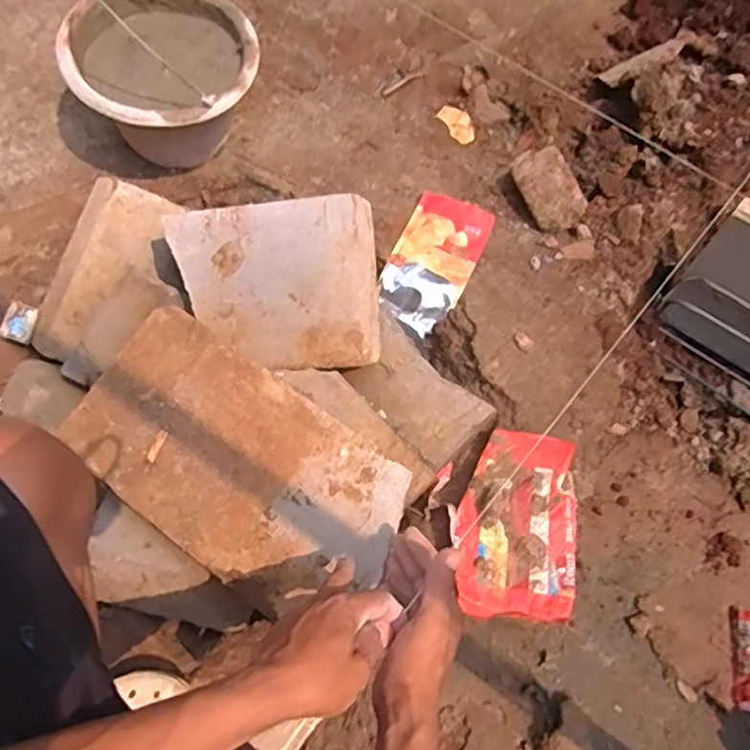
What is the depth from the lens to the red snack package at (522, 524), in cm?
75.0
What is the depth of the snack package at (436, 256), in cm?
91.1
